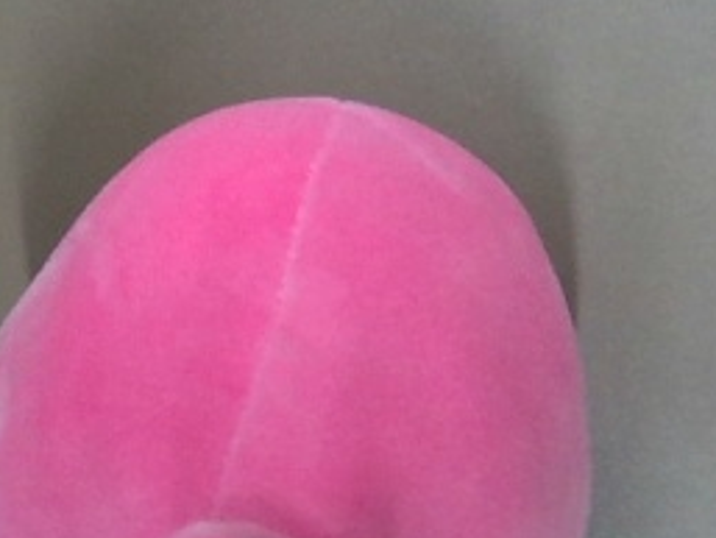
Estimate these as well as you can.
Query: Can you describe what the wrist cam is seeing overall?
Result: A bright pink, rounded, soft-looking object fills most of the lower part of the view, with a seam running down it. Behind it is a plain grey surface with some soft shadow around the object.
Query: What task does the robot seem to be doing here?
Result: It may be approaching or inspecting a soft object up close, but one frame isn't enough to be sure.
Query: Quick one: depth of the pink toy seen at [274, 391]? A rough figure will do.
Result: 18cm.
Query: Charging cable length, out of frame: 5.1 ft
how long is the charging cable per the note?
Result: The charging cable is 5.1 ft long.
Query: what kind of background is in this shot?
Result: Plain grey surface
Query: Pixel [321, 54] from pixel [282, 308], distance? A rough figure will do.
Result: 11cm.
